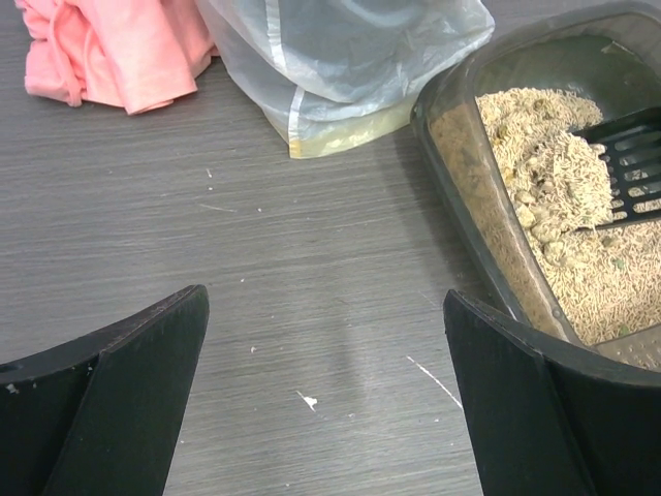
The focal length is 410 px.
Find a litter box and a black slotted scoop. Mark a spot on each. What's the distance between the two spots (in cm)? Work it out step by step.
Litter box: pixel (597, 52), depth ~ 40.9 cm
Black slotted scoop: pixel (630, 136), depth ~ 37.9 cm
Difference in the image plane ~ 9.6 cm
Depth difference = 40.9 - 37.9 = 3.0 cm
Straight-line distance = sqrt(difference in the image plane**2 + depth difference**2) = sqrt(9.6**2 + 3.0**2) = 10.1 cm
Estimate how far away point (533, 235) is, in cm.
37.7
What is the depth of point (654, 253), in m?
0.39
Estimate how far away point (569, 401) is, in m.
0.07
